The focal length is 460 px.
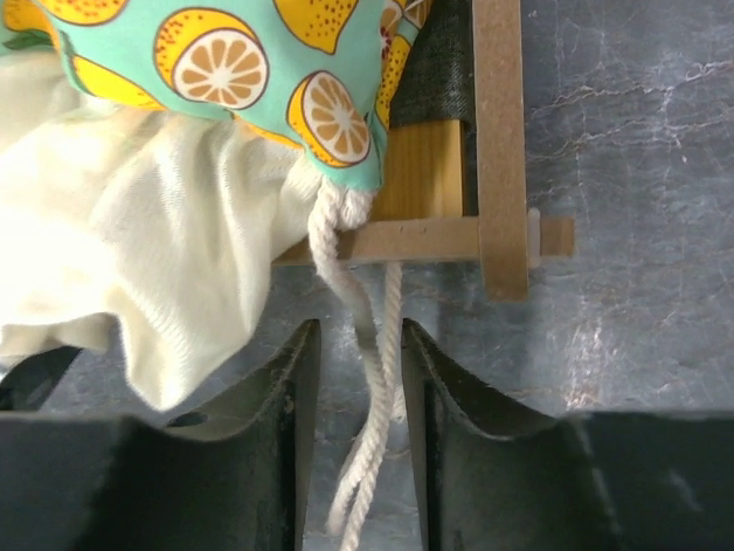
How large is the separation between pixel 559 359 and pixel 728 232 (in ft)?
0.257

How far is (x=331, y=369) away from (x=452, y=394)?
0.095 feet

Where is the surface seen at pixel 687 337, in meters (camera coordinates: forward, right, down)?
(0.175, 0.124, 0.024)

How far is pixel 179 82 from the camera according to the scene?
89 millimetres

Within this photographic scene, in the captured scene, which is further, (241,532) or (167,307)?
(167,307)

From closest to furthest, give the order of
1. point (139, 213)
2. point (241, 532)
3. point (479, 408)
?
point (241, 532)
point (479, 408)
point (139, 213)

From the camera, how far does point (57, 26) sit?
0.279 feet

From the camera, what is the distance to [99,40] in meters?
0.085

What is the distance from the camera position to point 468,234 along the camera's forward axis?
10.3cm

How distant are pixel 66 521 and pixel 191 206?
0.278 feet

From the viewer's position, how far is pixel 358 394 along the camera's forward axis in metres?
0.220

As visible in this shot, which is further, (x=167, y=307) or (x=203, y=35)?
(x=167, y=307)

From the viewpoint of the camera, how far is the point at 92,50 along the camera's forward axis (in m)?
0.088

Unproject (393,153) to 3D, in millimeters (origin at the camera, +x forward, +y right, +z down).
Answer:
(129, 7, -34)

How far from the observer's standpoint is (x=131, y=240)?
0.104 meters

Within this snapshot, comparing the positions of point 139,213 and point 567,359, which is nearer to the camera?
point 139,213

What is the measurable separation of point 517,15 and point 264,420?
0.293 ft

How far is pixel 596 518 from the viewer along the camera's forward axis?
0.030 metres

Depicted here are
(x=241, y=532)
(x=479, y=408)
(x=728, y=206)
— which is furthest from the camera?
(x=728, y=206)

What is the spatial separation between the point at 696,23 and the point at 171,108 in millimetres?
193

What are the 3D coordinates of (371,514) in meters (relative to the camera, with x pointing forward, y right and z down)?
(0.219, 0.002, 0.115)

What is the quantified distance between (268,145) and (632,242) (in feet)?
0.491

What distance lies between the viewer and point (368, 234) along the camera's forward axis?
0.364 feet
